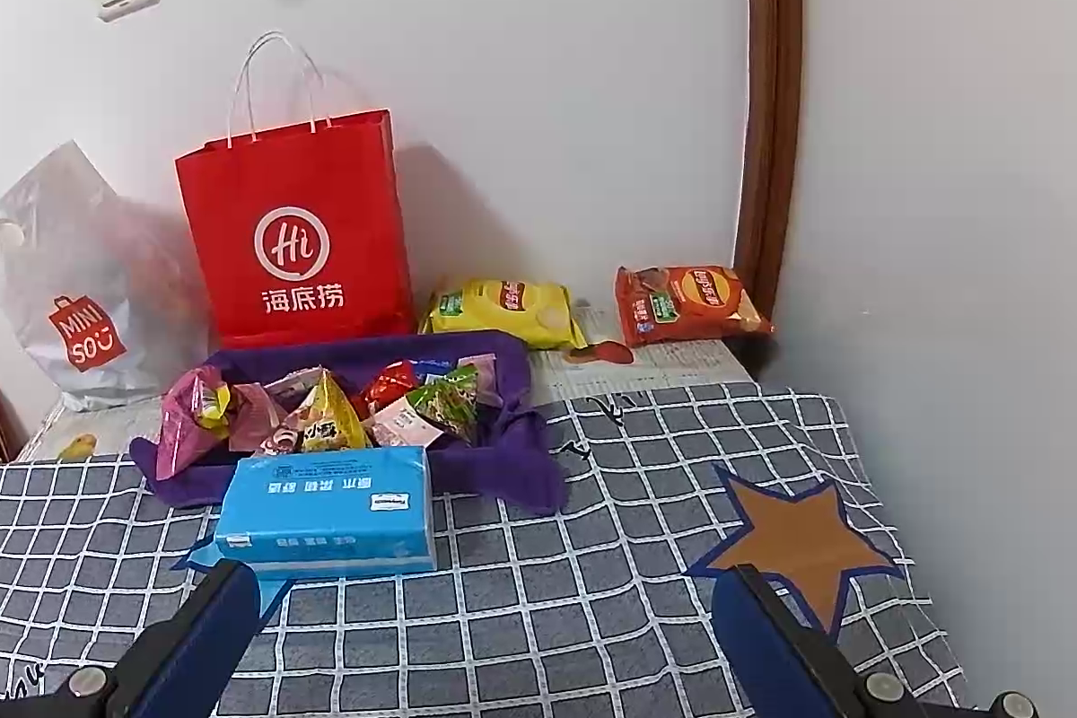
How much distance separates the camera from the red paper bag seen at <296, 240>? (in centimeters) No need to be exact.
54 centimeters
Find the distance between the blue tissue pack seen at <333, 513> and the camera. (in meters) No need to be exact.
0.37 meters
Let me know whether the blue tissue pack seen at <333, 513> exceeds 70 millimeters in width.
yes
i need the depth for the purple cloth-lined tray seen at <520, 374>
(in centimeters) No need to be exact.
54 centimeters
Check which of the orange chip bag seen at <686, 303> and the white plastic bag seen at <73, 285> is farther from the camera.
the orange chip bag
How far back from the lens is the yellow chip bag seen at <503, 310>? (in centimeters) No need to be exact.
63 centimeters
